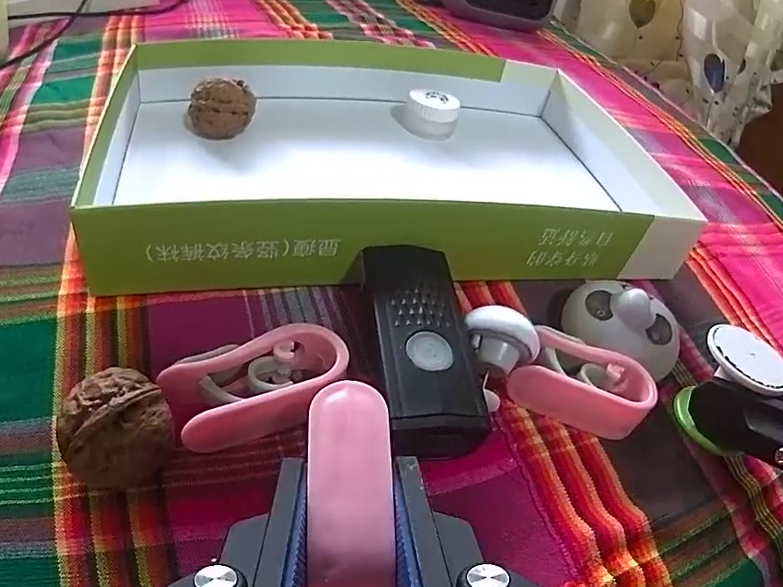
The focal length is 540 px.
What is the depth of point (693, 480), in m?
0.149
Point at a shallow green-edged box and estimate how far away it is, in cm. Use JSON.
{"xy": [535, 189], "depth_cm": 24.3}
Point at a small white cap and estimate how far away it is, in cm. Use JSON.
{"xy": [427, 114], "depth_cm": 24.7}
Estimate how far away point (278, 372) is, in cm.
14.2
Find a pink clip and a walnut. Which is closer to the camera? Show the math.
Pink clip: at (204, 383), depth ≈ 13.6 cm
Walnut: at (116, 431), depth ≈ 11.5 cm
Comparison: 11.5 < 13.6
Closer to the camera: walnut
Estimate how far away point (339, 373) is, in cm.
13.8
